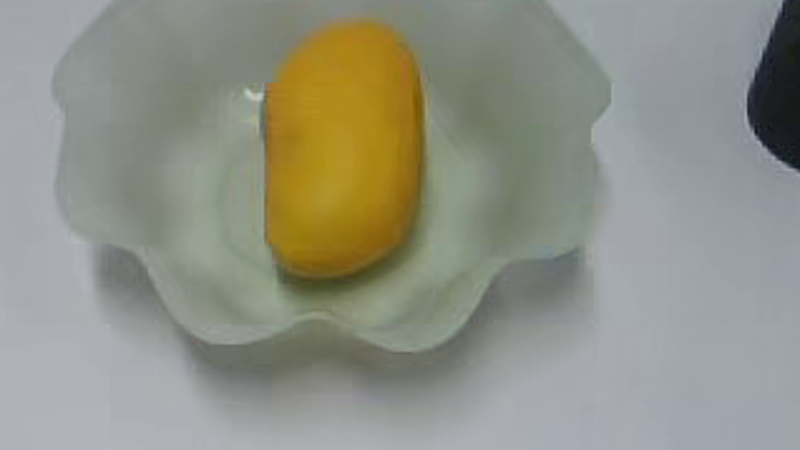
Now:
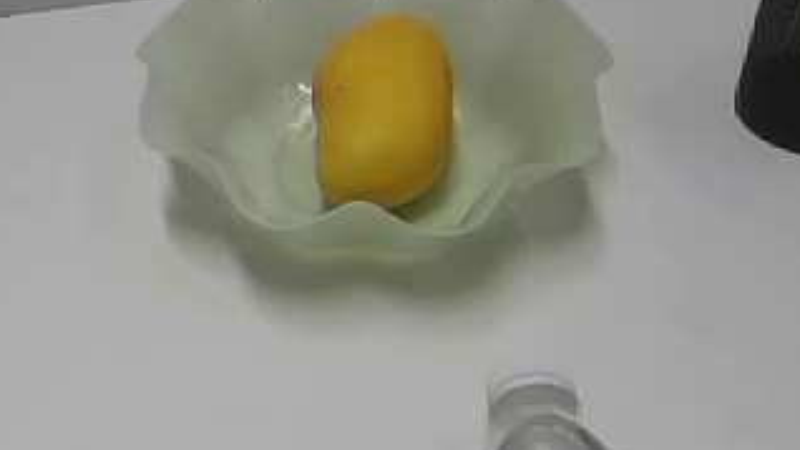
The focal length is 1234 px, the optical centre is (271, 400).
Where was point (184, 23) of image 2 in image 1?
[109, 44]
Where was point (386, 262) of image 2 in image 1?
[348, 338]
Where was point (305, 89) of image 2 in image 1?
[254, 97]
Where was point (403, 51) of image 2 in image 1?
[365, 85]
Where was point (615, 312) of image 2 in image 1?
[605, 406]
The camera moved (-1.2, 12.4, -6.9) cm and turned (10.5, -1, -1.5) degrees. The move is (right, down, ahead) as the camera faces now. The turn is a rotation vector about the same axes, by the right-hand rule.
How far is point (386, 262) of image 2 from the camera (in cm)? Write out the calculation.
Same point in image 1: (348, 338)
Lens distortion: small
With the camera's turn undone = (348, 338) rotated by (-10.5, 1, 1.5) degrees = (369, 568)
Parallax in y = 568 - 262 = 306 px
Pixels from centre = 568 - 400 = 168 px
Depth = (focal length * move down - pixels from centre * move ahead) / parallax = (1234 * 12.4 - 168 * (-6.9)) / 306 = (15301.6 - (-1159.2)) / 306 = 16460.8 / 306 = 53.8 cm
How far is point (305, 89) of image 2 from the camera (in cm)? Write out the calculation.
Same point in image 1: (254, 97)
Lens distortion: small
With the camera's turn undone = (254, 97) rotated by (-10.5, 1, 1.5) degrees = (281, 329)
Parallax in y = 329 - 89 = 240 px
Pixels from centre = 329 - 400 = -71 px
Depth = (focal length * move down - pixels from centre * move ahead) / parallax = (1234 * 12.4 - (-71) * (-6.9)) / 240 = (15301.6 - 489.9) / 240 = 14811.7 / 240 = 61.7 cm
